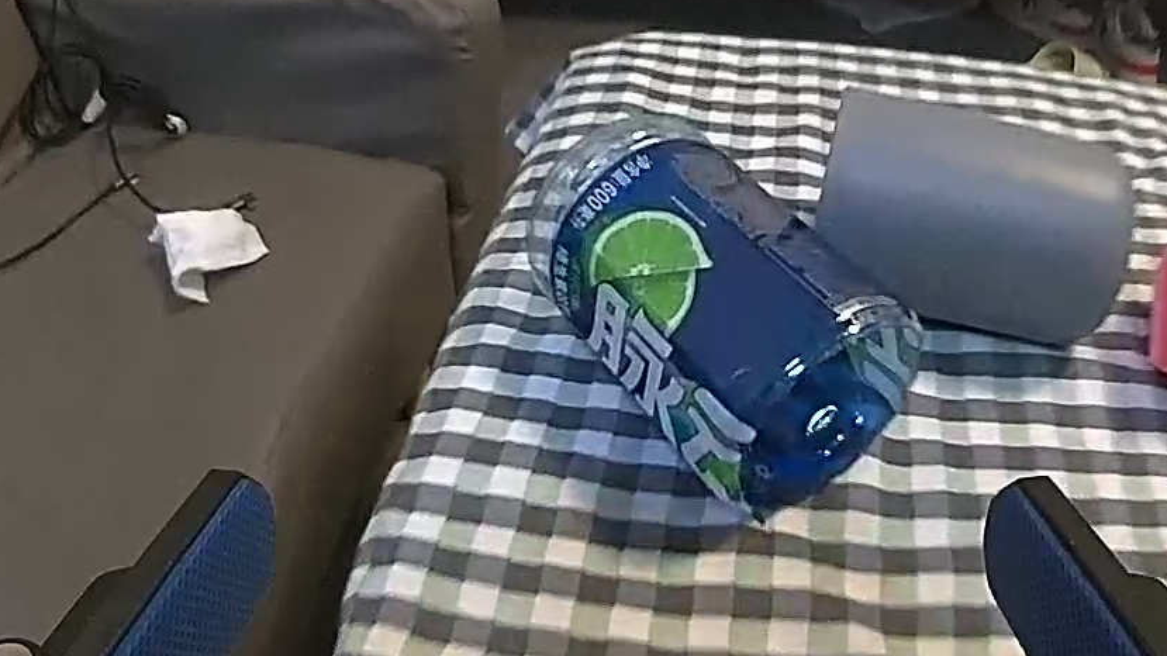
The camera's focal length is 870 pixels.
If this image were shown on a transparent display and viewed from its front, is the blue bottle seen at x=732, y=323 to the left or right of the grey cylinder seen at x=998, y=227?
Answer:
left
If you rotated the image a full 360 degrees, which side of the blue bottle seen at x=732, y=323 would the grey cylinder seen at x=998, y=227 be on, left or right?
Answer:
right
